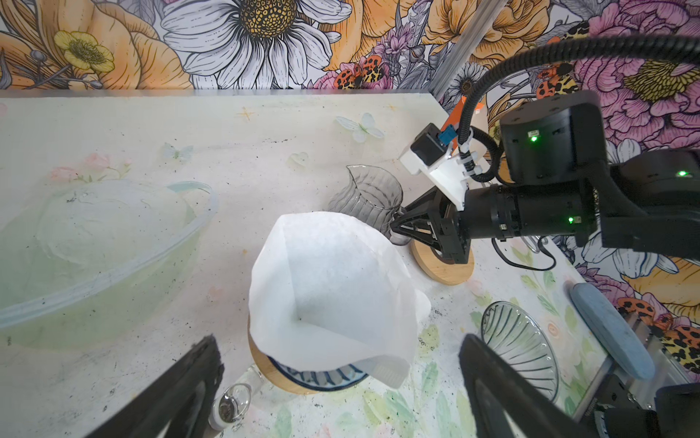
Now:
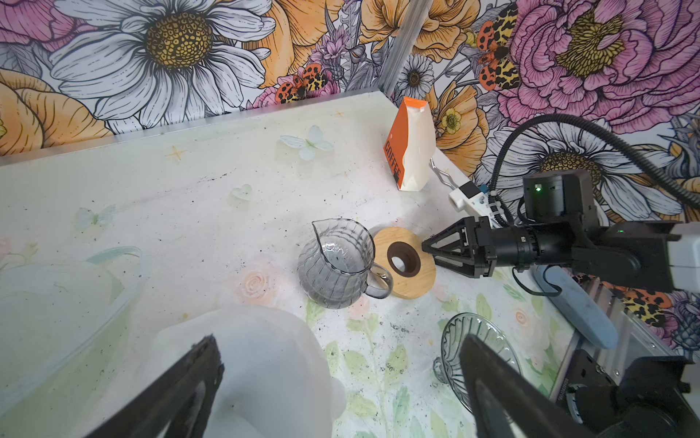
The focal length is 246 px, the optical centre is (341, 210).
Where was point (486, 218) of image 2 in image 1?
moved
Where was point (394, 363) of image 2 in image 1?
[426, 339]
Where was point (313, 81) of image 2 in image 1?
[370, 73]
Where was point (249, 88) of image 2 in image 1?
[314, 69]
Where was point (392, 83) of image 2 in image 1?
[443, 88]
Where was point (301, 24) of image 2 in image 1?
[373, 15]
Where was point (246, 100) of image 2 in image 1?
[309, 79]
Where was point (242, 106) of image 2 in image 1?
[304, 85]
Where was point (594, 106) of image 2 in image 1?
[659, 132]
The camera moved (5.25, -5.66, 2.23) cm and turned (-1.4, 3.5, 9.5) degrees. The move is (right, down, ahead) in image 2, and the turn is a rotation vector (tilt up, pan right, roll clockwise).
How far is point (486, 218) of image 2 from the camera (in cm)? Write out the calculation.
Same point in image 1: it moved, so can't triangulate
Depth by eye ≈ 37.5 cm
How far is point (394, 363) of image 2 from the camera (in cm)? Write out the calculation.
Same point in image 1: (426, 339)
Lens distortion: small, but non-square pixels can throw off triangulation
Depth by eye ≈ 34.9 cm
